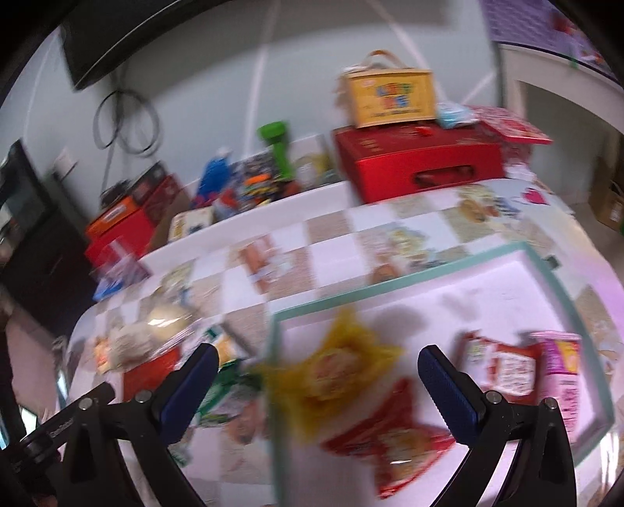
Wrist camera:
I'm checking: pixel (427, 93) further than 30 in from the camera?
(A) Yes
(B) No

B

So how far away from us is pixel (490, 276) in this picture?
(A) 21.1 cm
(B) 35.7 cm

A

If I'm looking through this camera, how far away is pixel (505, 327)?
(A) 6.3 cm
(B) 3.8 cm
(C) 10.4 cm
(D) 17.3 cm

D

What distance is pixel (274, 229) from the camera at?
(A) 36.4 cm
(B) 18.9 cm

A

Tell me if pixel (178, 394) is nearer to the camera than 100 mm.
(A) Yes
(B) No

A

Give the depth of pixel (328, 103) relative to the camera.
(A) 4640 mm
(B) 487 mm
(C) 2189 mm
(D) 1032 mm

B

